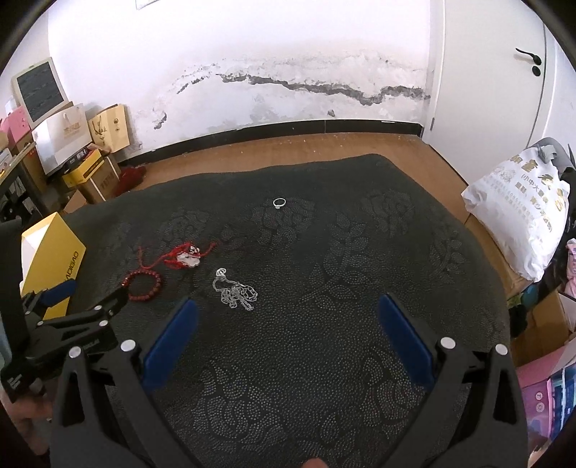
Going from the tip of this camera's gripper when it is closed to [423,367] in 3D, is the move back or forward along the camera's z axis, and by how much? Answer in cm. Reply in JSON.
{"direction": "back", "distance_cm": 6.9}

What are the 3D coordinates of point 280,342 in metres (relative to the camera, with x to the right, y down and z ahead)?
(-0.008, 0.107, 0.204)

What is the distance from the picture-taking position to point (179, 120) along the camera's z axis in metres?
1.274

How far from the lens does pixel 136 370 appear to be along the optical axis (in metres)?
0.054

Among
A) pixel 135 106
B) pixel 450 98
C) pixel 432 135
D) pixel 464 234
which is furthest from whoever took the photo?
pixel 432 135

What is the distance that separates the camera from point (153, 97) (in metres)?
1.090

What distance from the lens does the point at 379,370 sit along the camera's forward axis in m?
0.174

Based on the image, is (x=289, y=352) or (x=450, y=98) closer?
(x=289, y=352)

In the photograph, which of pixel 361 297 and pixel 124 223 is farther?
pixel 124 223

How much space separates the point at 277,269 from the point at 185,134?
154.6 centimetres

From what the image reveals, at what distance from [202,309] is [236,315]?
0.141ft

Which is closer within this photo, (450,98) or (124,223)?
(124,223)

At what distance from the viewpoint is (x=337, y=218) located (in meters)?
0.308

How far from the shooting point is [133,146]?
52.47 inches

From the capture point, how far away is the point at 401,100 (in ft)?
4.129

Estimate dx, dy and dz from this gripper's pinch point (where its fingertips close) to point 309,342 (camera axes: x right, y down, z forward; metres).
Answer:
(0.019, 0.070, 0.073)

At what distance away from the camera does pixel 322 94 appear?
1.256 metres

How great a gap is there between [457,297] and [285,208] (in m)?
0.273

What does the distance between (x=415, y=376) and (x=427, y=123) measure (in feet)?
6.015

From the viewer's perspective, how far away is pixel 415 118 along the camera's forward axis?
4.437 ft

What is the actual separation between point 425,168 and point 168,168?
68.52 inches

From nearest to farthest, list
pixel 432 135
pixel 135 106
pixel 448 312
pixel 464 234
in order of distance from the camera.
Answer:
pixel 448 312
pixel 464 234
pixel 135 106
pixel 432 135

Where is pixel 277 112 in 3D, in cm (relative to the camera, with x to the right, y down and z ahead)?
(-8.4, -84.1, 133.5)

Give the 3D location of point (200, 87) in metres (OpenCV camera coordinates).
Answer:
(-0.585, -0.974, 1.125)

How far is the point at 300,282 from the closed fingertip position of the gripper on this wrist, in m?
0.121

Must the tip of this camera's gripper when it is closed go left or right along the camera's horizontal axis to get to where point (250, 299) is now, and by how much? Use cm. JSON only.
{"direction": "left", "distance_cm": 4.4}

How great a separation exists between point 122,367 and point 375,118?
5.782 feet
